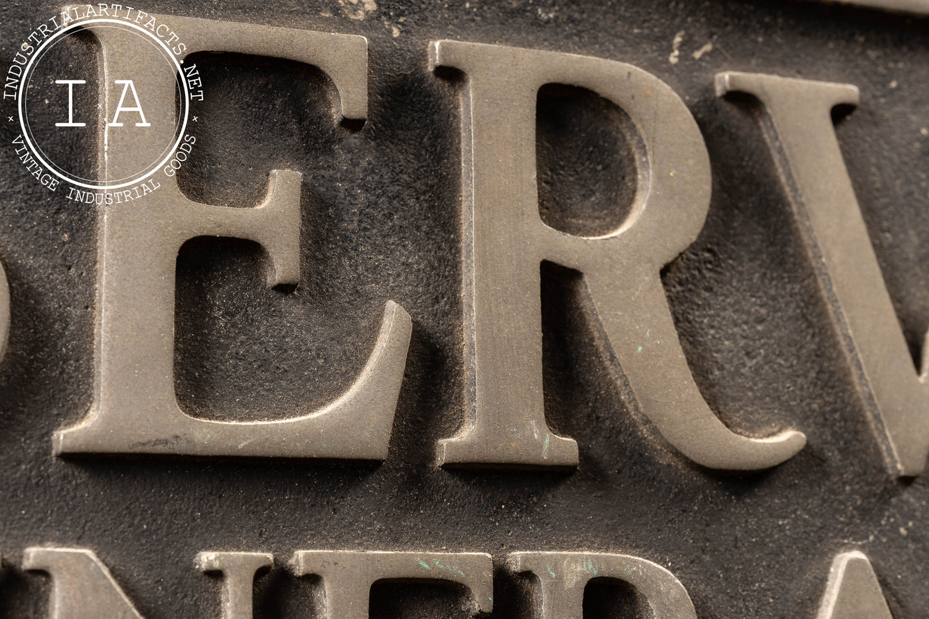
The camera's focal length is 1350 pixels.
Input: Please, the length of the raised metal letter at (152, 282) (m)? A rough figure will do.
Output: Roughly 0.05m
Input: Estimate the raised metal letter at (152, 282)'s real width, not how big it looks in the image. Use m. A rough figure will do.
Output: Roughly 0.04m
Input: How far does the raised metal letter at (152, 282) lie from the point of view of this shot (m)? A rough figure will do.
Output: Roughly 0.16m
